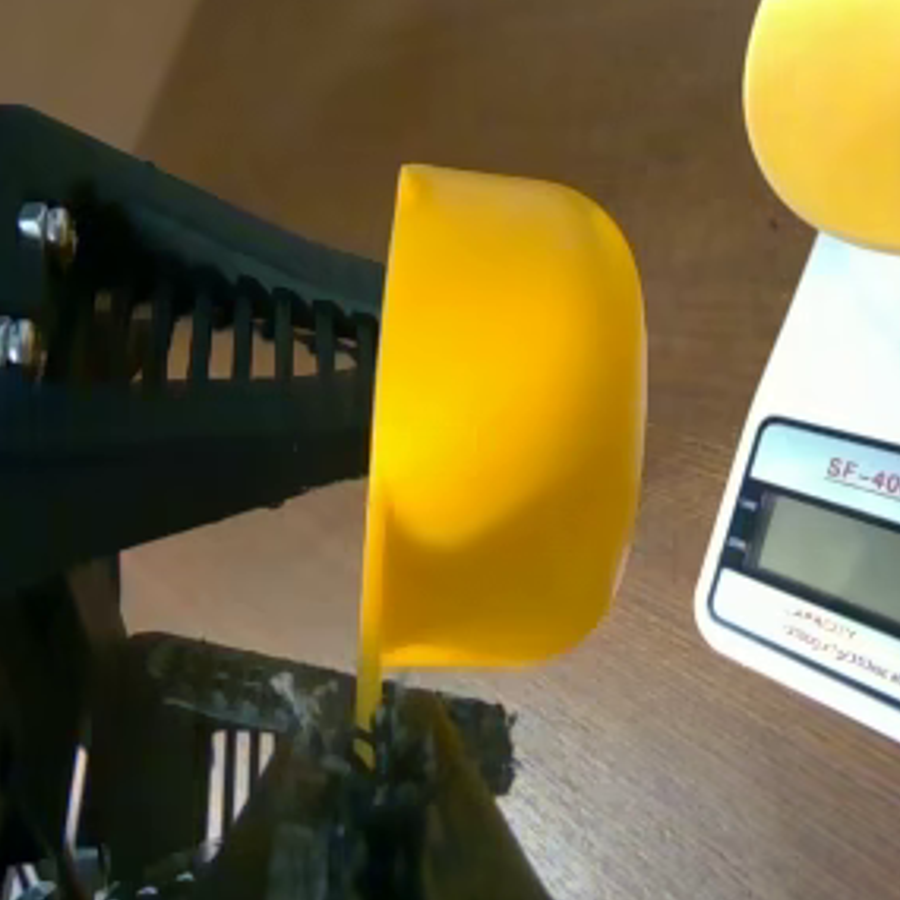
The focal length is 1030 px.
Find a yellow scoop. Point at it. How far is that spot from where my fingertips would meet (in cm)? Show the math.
Where the fingertips would meet: at (384, 738), depth ≈ 9.5 cm
Yellow scoop: at (510, 380), depth ≈ 10.1 cm
Ahead = object depth - fingertip depth = 10.1 - 9.5 = 0.6 cm
Right of the fingertips ≈ 1.2 cm
Down from the fingertips ≈ -3.3 cm
Straight-line distance = √(ahead² + right² + down²) = √(0.6² + 1.2² + (-3.3)²) = 3.6 cm
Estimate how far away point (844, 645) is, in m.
0.236
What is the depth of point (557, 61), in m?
0.443
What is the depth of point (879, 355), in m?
0.246
